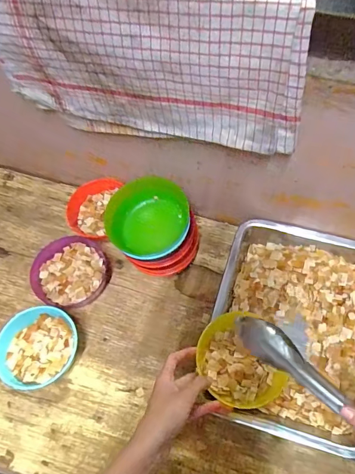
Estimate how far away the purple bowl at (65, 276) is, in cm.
61.6
